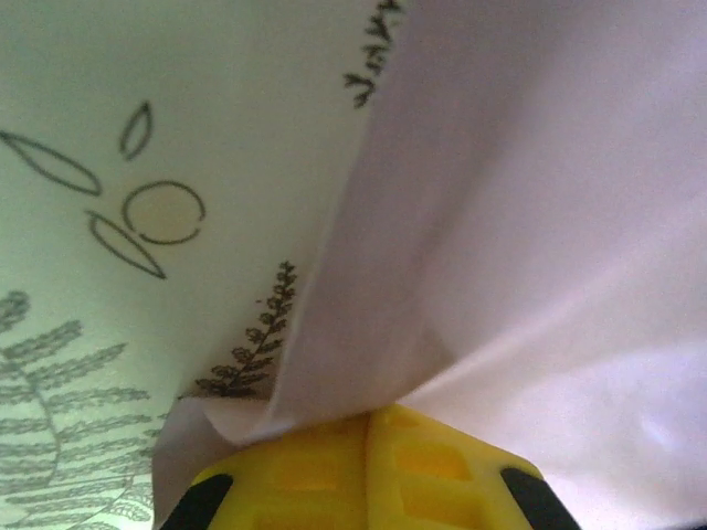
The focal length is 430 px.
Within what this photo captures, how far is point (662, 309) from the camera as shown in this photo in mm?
95

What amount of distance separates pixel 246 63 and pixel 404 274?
36 mm

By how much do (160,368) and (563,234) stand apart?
6.3 centimetres

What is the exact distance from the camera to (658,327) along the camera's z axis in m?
0.100

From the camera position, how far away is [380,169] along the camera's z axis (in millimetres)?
48

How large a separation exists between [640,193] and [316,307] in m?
0.054

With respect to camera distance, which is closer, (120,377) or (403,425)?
(120,377)

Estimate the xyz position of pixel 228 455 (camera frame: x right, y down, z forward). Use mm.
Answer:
(-21, 30, 68)

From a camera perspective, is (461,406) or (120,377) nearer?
(120,377)

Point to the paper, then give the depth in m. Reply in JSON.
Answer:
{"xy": [530, 254], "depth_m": 0.070}

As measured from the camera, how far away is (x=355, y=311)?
0.063 metres

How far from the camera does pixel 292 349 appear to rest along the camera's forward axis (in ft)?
0.212

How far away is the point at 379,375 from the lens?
0.075 m

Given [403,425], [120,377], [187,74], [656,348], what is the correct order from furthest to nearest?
[656,348] > [403,425] > [120,377] > [187,74]

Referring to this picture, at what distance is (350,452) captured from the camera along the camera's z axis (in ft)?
0.230

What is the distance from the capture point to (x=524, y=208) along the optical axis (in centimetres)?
6.2

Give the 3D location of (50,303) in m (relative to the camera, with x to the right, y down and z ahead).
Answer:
(-0.030, 0.004, 0.042)

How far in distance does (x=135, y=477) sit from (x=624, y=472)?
5.58 inches
